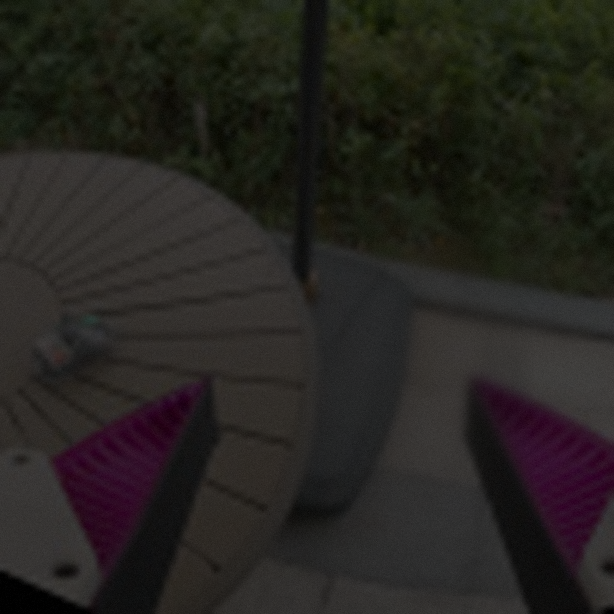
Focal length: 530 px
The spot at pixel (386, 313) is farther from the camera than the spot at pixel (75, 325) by 1.05 metres.
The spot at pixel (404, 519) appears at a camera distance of 1.30 metres.
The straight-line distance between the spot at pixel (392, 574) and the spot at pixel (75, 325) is 1.00 metres.
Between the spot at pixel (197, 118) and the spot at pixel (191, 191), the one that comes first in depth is the spot at pixel (191, 191).
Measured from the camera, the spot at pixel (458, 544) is 1.24 metres away.
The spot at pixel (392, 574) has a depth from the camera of 1.19 metres.
